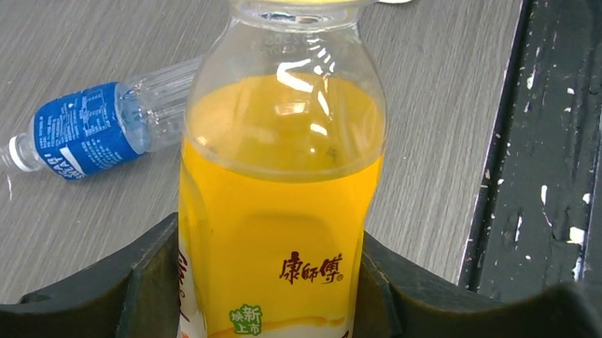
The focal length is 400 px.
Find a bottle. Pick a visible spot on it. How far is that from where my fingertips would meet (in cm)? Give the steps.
Where the fingertips would meet: pixel (255, 222), depth ≈ 14.9 cm
Bottle: pixel (117, 120), depth ≈ 29.6 cm
Ahead = object depth - fingertip depth = 29.6 - 14.9 = 14.7 cm
Right of the fingertips ≈ -10.5 cm
Down from the fingertips ≈ -5.6 cm
Straight-line distance = sqrt(ahead^2 + right^2 + down^2) = sqrt(14.7^2 + (-10.5)^2 + (-5.6)^2) = 18.9 cm
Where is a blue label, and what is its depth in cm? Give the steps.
Location: (78, 134)
Edges: (36, 149), (119, 122)
Size in the image = sqrt((119 - 36)^2 + (149 - 122)^2) = 87 px
Actual size ≈ 6.6 cm
Depth = focal length * actual size / size in the image = 400 * 6.6 / 87 = 30.3 cm
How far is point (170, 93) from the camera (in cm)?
29.9
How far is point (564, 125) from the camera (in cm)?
30.2
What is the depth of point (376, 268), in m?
0.091
